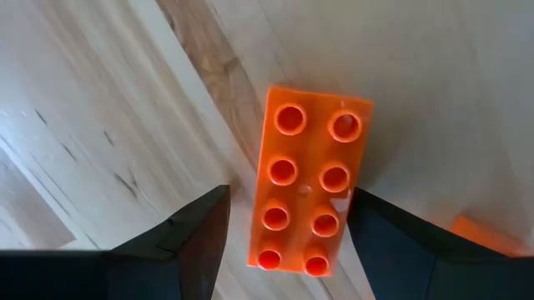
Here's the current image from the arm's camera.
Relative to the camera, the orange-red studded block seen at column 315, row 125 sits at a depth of 81 mm.
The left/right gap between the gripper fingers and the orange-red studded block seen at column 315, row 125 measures 4 mm to the right.
